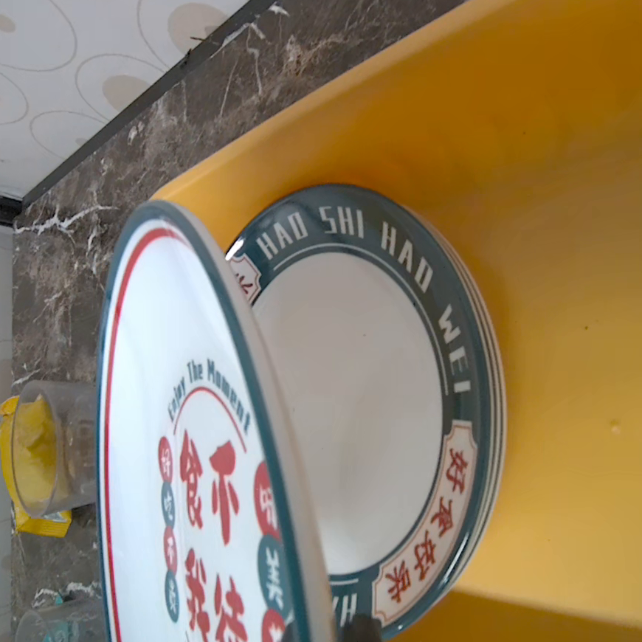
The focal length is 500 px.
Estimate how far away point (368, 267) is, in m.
0.223
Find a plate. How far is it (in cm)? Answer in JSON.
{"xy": [359, 289], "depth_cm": 22.9}
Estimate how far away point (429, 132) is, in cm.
20.2
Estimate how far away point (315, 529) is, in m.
0.071
